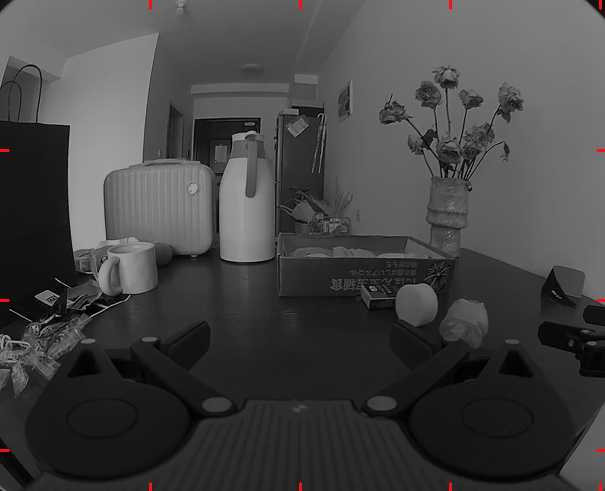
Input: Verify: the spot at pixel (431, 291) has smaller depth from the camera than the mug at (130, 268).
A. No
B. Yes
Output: B
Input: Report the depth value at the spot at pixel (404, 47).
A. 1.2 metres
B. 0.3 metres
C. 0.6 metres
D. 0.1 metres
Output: A
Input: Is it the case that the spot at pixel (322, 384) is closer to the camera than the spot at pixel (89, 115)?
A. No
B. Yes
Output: B
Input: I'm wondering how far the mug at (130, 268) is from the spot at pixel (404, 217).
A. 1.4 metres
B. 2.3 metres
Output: A
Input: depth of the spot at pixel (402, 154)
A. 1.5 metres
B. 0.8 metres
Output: A
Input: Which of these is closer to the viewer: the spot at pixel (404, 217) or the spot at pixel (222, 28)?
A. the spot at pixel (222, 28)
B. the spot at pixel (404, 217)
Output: B
